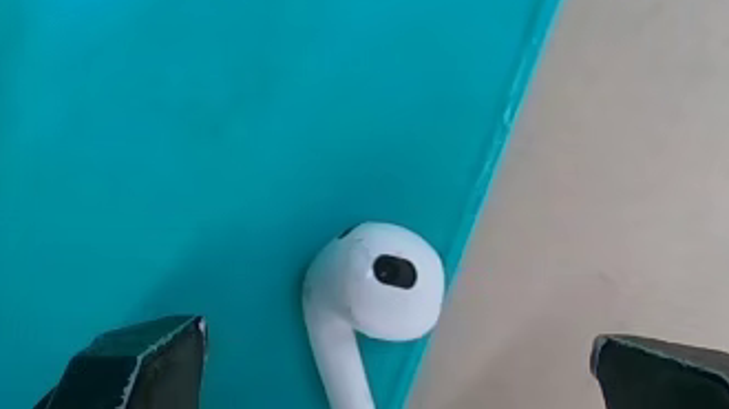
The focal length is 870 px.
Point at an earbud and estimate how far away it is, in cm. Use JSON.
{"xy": [372, 297], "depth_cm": 11.1}
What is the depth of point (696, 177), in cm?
12.6
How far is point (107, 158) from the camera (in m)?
0.108
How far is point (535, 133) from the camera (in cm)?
11.8
